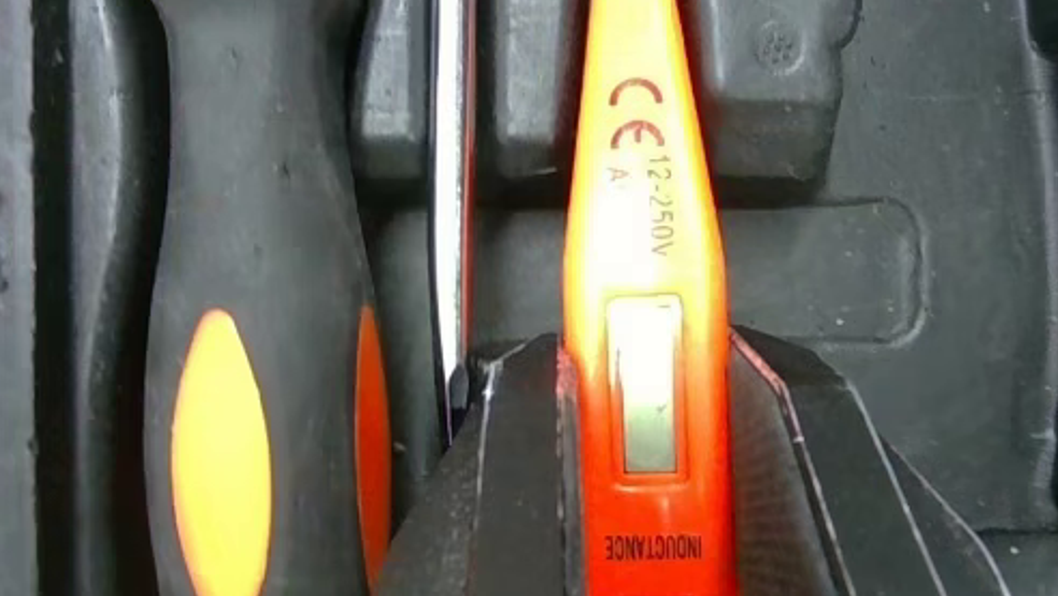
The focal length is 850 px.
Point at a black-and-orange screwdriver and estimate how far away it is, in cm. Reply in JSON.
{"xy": [256, 338], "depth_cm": 7.8}
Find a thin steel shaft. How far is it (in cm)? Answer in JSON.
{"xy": [452, 123], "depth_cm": 9.2}
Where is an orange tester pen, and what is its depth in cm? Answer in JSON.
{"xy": [639, 123], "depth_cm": 9.3}
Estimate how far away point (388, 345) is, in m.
0.095
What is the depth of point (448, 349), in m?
0.093
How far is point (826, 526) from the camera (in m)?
0.063
